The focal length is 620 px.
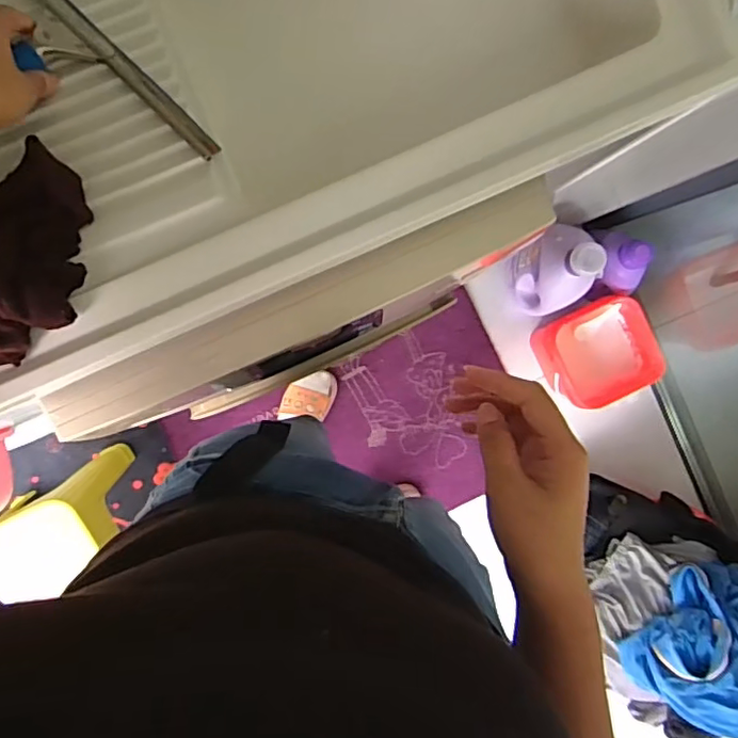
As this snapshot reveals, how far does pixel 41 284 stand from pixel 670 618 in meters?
1.372

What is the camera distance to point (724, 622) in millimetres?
1306

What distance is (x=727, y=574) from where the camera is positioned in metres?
1.360

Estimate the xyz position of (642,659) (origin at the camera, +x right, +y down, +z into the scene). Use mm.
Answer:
(562, 604, 1351)

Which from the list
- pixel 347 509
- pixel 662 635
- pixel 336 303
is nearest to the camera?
pixel 347 509

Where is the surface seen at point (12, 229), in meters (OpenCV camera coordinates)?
(-0.286, -0.111, 0.476)

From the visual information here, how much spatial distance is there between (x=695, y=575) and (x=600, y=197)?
31.69 inches

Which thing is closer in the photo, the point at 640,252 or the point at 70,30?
the point at 70,30

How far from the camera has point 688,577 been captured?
1.356 meters

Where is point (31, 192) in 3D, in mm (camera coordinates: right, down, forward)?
(-274, -143, 482)

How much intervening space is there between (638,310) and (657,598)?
623 millimetres

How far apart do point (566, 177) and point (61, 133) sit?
107.9 centimetres

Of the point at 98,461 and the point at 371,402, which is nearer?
the point at 98,461

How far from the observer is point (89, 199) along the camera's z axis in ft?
1.703

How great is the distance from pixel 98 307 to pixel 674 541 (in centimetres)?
142.2

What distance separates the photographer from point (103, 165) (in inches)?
20.70

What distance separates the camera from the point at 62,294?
49.9cm

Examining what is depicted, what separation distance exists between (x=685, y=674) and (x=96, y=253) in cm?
137.1

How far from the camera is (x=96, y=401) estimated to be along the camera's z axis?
26.05 inches

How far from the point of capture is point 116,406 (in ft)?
2.209

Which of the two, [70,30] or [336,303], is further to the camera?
[336,303]

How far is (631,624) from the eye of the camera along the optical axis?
1.382 metres

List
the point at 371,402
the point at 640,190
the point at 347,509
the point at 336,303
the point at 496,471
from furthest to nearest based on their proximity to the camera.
the point at 371,402 → the point at 640,190 → the point at 336,303 → the point at 347,509 → the point at 496,471
